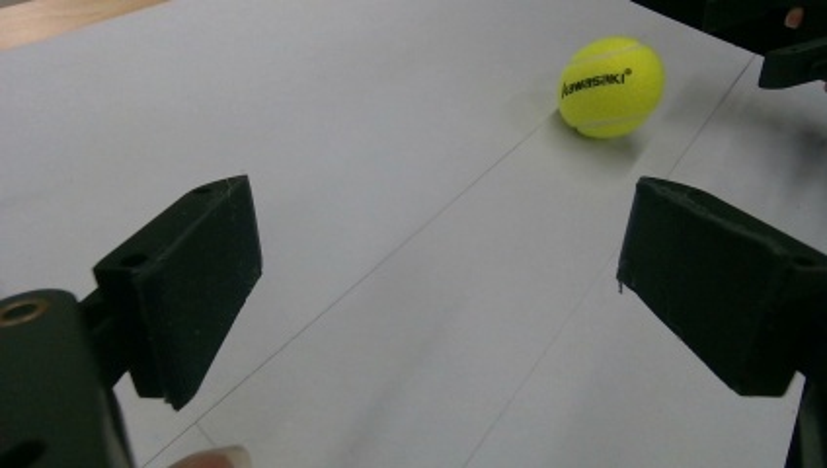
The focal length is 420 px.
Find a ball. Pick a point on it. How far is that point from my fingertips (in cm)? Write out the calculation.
Where the fingertips would meet: pixel (432, 215), depth ≈ 10.8 cm
Ball: pixel (613, 86), depth ≈ 26.6 cm
Forward = object depth - fingertip depth = 26.6 - 10.8 = 15.8 cm
Right of the fingertips ≈ 12.1 cm
Down from the fingertips ≈ -8.9 cm
Straight-line distance = √(forward² + right² + down²) = √(15.8² + 12.1² + (-8.9)²) = 21.8 cm
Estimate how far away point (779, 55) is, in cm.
23.9
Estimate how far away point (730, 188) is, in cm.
30.1
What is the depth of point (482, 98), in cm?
32.4
